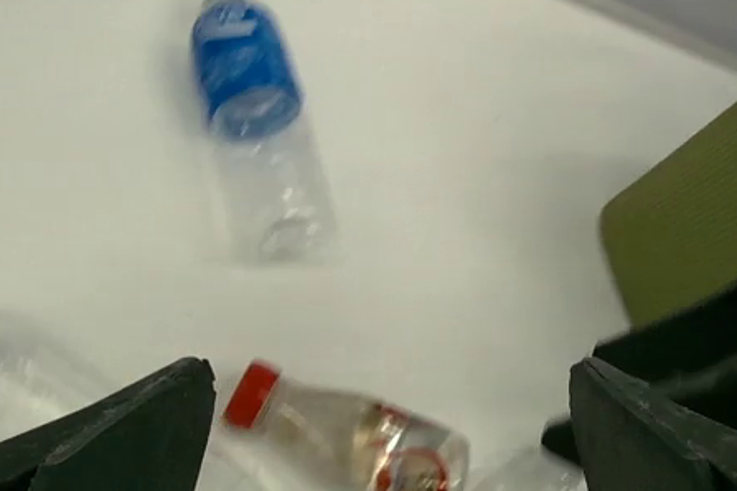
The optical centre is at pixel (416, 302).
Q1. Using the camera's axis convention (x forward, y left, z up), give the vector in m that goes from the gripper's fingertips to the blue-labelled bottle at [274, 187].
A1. (0.308, 0.095, 0.098)

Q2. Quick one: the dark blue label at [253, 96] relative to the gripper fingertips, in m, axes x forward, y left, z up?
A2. (0.263, 0.099, 0.149)

